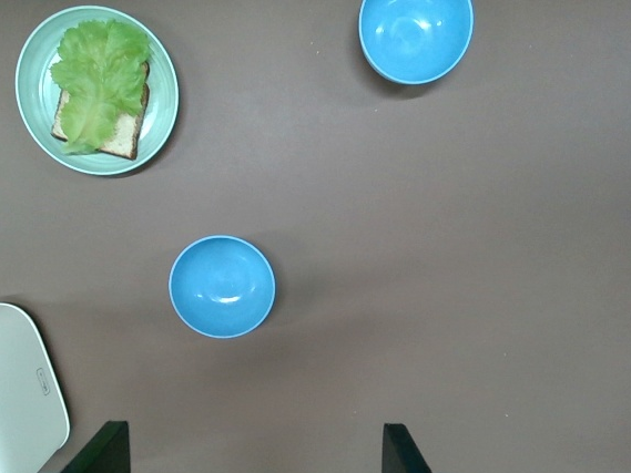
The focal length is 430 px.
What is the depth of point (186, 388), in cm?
63.0
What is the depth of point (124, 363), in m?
0.621
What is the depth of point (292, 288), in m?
0.607
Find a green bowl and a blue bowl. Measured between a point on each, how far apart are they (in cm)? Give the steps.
Green bowl: at (36, 89), depth ~ 53.9 cm
Blue bowl: at (413, 39), depth ~ 54.7 cm
Offset across the image ~ 48.4 cm
Depth offset = 54.7 - 53.9 = 0.8 cm
Distance = sqrt(offset across the image**2 + depth offset**2) = sqrt(48.4**2 + 0.8**2) = 48.4 cm
